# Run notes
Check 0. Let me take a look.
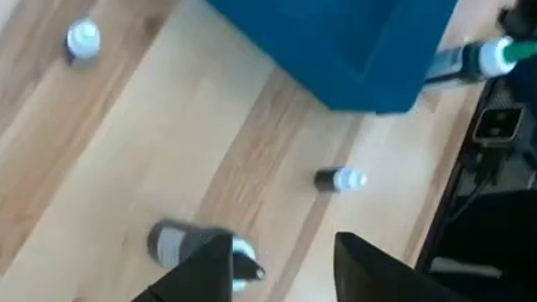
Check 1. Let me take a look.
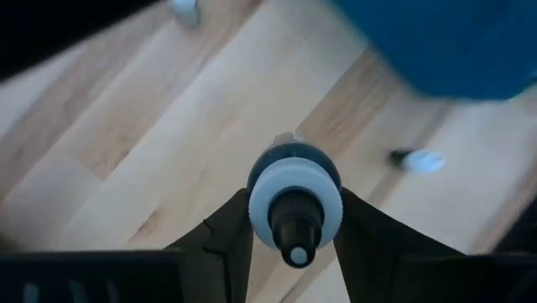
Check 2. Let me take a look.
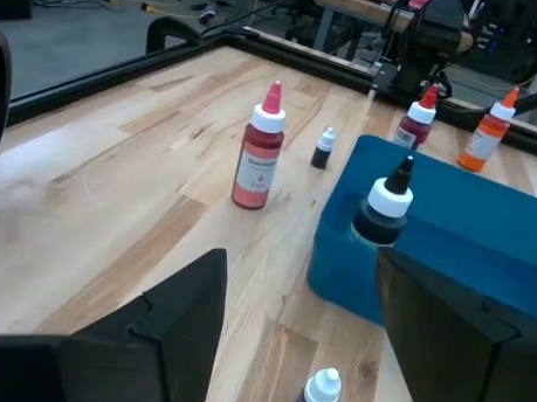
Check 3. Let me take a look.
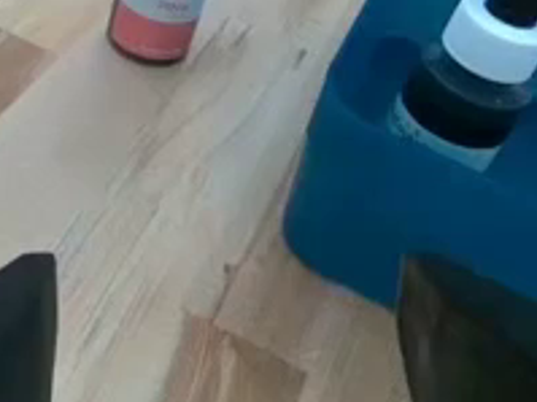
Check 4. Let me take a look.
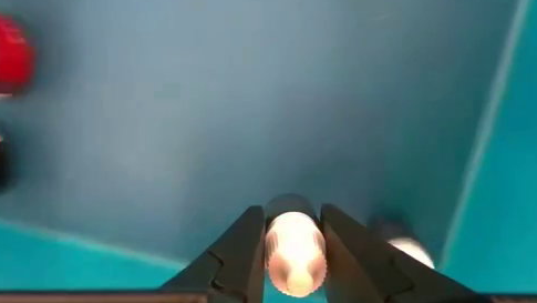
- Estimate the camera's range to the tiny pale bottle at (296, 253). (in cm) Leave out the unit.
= 8.4
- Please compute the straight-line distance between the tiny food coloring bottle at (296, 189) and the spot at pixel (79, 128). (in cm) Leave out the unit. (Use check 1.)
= 19.6
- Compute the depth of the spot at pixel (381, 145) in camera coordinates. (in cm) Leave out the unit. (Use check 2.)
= 39.5
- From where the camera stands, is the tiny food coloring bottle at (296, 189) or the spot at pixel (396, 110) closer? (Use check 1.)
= tiny food coloring bottle at (296, 189)
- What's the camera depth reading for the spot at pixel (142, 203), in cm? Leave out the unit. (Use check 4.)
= 15.3
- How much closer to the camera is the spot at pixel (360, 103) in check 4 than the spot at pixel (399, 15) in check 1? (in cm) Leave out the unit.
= 10.0
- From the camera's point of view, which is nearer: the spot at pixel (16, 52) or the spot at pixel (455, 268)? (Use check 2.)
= spot at pixel (455, 268)
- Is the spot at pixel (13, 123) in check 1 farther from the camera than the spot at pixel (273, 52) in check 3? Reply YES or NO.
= NO
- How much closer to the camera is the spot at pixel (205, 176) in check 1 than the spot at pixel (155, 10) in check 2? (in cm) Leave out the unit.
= 346.9
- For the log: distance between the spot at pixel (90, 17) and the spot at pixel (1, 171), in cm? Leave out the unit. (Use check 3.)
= 10.3
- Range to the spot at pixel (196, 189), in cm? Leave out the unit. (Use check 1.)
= 22.1
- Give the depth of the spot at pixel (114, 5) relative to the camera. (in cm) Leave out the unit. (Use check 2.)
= 375.7
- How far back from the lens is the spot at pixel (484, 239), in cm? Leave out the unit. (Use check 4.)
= 13.9
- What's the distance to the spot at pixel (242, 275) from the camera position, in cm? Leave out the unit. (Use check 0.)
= 21.9
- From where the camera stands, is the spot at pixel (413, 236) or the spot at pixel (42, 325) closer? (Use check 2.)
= spot at pixel (42, 325)
